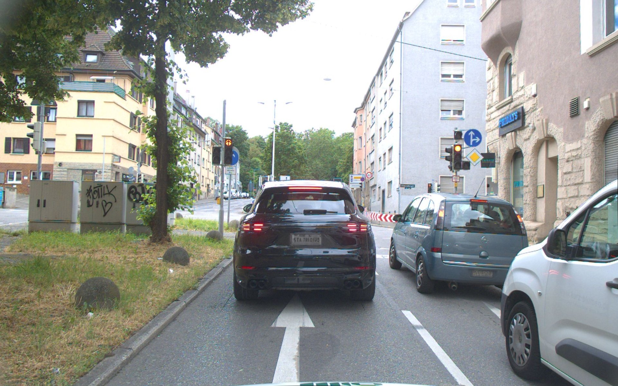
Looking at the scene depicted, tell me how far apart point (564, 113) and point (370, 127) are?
45.8 metres

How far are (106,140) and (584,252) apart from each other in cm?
4900

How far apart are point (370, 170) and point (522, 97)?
128 ft

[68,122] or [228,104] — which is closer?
[228,104]

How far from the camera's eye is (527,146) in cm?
1632

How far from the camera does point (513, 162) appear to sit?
710 inches

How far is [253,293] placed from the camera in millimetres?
7190

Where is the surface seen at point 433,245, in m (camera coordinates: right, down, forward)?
(1.85, 0.83, 8.08)

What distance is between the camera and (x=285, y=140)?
6343 cm

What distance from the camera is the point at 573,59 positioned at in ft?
44.7

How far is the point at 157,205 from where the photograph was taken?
11528 millimetres

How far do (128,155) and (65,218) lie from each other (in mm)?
40293

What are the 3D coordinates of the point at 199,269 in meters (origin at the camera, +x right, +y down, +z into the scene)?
(-1.95, 1.28, 8.81)

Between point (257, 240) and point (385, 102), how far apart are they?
42888mm

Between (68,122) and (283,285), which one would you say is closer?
(283,285)

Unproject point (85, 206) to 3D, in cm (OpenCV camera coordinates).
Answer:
(-616, 43, 1398)

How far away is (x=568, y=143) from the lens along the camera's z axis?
13.7 meters

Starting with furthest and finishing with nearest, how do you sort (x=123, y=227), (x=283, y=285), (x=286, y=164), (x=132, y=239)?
(x=286, y=164)
(x=123, y=227)
(x=132, y=239)
(x=283, y=285)

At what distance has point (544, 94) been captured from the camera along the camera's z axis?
50.0 ft

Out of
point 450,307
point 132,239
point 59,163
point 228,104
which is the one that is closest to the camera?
point 450,307

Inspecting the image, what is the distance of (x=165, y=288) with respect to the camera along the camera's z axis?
742 cm

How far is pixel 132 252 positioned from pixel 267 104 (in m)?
39.6
